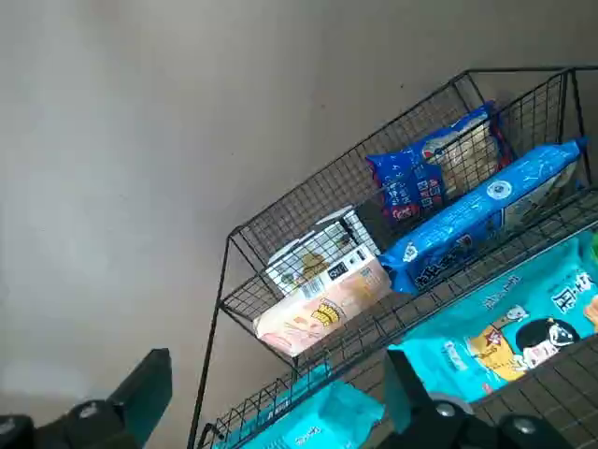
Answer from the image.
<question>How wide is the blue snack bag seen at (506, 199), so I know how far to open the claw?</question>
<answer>49 mm</answer>
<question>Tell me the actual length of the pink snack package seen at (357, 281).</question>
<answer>150 mm</answer>
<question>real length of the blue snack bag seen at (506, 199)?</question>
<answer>216 mm</answer>
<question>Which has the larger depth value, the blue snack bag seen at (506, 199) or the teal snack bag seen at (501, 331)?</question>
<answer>the blue snack bag</answer>
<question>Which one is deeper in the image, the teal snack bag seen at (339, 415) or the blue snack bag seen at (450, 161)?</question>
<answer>the blue snack bag</answer>
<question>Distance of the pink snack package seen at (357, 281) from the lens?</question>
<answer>385 mm</answer>
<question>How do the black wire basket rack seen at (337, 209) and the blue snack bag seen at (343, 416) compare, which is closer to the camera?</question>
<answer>the blue snack bag</answer>
